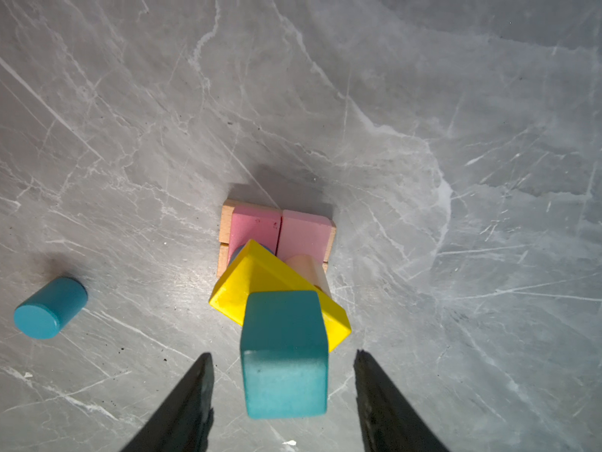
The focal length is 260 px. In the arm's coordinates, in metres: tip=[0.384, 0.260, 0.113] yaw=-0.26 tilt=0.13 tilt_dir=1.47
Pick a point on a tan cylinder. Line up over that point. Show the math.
Tan cylinder: at (302, 262)
Going straight down, the gripper lands at: (282, 366)
Offset right in the image ≈ 0.011 m
Offset up in the image ≈ 0.007 m
Image right, in the arm's axes = (cos(yaw), sin(yaw)) = (cos(-0.26), sin(-0.26)) = (0.966, -0.257)
Image up, in the arm's axes = (-sin(yaw), cos(yaw)) = (0.257, 0.966)
Move = offset right × image right + offset up × image up = 0.011 × (0.966, -0.257) + 0.007 × (0.257, 0.966) = (0.012, 0.004) m
Target = tip + move = (0.384, 0.260) + (0.012, 0.004) = (0.396, 0.264) m
Length of the move = √(0.012² + 0.004²) = 0.013 m
Lined up already (within 0.02 m)? 0.013 < 0.02, so yes
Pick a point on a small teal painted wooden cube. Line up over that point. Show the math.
Small teal painted wooden cube: at (284, 343)
Going straight down, the gripper lands at: (282, 366)
Offset right in the image ≈ 0.001 m
Offset up in the image ≈ 0.015 m
Image right, in the arm's axes = (cos(yaw), sin(yaw)) = (cos(-0.26), sin(-0.26)) = (0.966, -0.257)
Image up, in the arm's axes = (-sin(yaw), cos(yaw)) = (0.257, 0.966)
Move = offset right × image right + offset up × image up = 0.001 × (0.966, -0.257) + 0.015 × (0.257, 0.966) = (0.005, 0.014) m
Target = tip + move = (0.384, 0.260) + (0.005, 0.014) = (0.389, 0.274) m
Length of the move = √(0.005² + 0.014²) = 0.015 m
Lined up already (within 0.02 m)? 0.015 < 0.02, so yes
